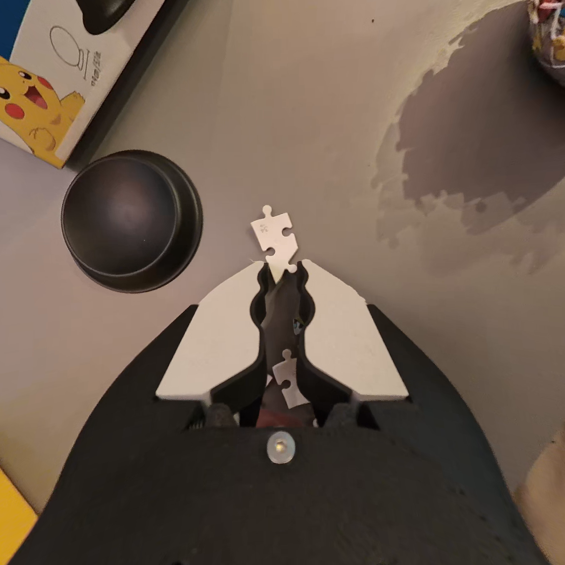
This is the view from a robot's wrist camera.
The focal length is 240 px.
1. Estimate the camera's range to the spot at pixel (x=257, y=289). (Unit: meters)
0.102
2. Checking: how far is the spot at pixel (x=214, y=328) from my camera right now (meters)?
0.083
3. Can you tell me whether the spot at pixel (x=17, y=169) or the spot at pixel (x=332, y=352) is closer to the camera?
spot at pixel (x=332, y=352)
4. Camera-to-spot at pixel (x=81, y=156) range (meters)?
0.157
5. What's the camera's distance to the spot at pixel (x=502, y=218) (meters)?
0.138
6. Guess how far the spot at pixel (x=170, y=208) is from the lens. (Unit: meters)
0.139
